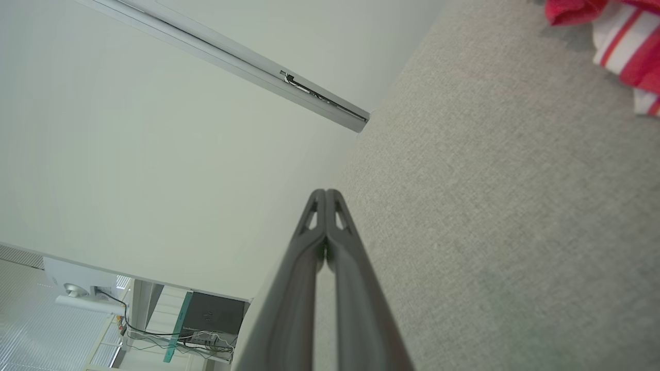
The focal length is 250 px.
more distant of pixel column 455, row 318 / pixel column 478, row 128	pixel column 478, row 128
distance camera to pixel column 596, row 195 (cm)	11.2
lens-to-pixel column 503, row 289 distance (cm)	13.3
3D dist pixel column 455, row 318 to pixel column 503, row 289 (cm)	3.5
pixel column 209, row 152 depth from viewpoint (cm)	73.3
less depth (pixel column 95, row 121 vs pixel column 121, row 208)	pixel column 95, row 121
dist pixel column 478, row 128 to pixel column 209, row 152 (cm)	71.6
